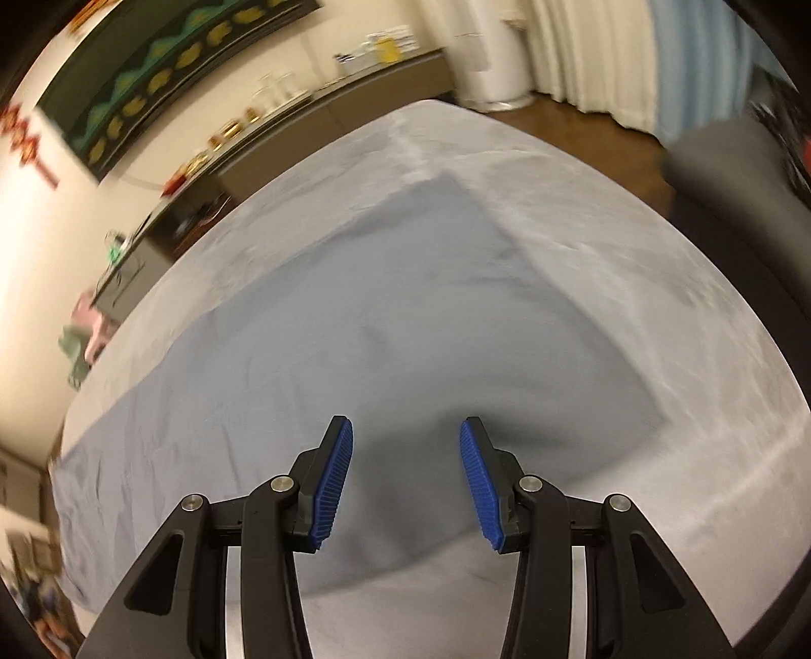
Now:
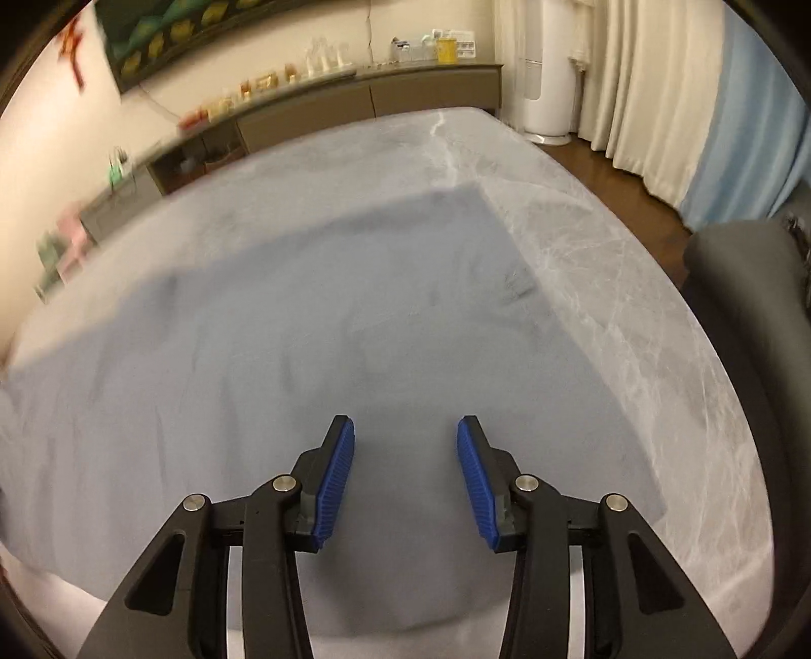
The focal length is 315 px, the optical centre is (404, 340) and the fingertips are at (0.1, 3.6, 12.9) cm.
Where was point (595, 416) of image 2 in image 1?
[585, 342]
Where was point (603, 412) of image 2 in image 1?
[594, 339]
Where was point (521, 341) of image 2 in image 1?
[508, 297]
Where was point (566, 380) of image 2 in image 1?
[554, 317]
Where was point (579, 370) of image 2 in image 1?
[564, 305]
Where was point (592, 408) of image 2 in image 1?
[581, 336]
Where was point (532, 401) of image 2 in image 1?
[526, 344]
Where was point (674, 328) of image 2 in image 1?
[641, 230]
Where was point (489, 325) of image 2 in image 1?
[478, 288]
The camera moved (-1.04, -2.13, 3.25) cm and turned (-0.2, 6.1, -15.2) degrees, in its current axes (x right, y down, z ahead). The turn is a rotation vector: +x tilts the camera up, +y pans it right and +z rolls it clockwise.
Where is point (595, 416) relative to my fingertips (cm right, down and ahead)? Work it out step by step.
In image 1: (585, 342)
Lens distortion: too large to triangulate
Estimated depth ≈ 13.5 cm
Right of the camera ≈ 9.7 cm
Down from the camera ≈ 3.9 cm
From the fingertips = (right, down, depth) - fingertips = (9.7, 3.9, 13.5) - (0.1, 3.6, 12.9) = (9.6, 0.3, 0.6) cm
Between the fingers? no
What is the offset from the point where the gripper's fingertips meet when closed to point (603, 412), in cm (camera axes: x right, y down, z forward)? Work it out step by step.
In image 1: (594, 339)
Lens distortion: too large to triangulate
Estimated depth ≈ 13.5 cm
Right of the camera ≈ 10.3 cm
Down from the camera ≈ 3.7 cm
From the fingertips = (right, down, depth) - fingertips = (10.3, 3.7, 13.5) - (0.1, 3.6, 12.9) = (10.2, 0.1, 0.6) cm
Between the fingers? no
